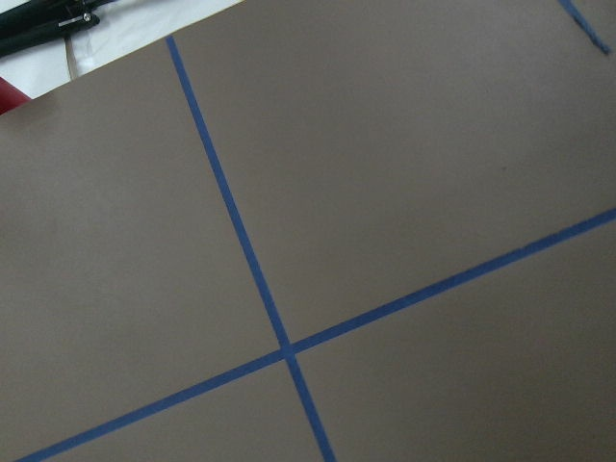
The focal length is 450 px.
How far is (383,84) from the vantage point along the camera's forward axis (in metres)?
0.464

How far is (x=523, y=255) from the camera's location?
15.47 inches

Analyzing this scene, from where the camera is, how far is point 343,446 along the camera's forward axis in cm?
38.5

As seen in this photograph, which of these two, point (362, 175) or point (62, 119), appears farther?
point (62, 119)

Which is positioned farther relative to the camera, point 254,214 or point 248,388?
point 254,214

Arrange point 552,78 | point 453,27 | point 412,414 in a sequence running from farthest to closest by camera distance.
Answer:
point 453,27 → point 552,78 → point 412,414

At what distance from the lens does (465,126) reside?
1.438 feet

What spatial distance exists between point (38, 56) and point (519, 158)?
2.301 ft

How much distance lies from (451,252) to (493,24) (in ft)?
0.803

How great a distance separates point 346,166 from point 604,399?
0.300 m

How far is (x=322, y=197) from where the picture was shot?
1.459 feet

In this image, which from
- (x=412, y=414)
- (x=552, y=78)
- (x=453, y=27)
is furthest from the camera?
(x=453, y=27)

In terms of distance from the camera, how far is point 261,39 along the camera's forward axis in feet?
1.646

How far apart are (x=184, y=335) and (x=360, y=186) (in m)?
0.225

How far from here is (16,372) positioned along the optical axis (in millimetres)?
453

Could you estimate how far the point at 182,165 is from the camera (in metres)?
0.479

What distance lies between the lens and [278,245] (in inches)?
17.32

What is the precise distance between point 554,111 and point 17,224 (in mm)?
572

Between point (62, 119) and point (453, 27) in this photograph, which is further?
point (62, 119)

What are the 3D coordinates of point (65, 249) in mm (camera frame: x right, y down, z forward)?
(-259, 17, 477)

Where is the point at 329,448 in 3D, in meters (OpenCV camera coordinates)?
(0.018, 0.184, 0.384)

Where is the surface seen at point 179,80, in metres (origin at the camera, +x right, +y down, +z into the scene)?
(-0.144, -0.172, 0.501)

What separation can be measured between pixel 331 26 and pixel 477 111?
184 millimetres
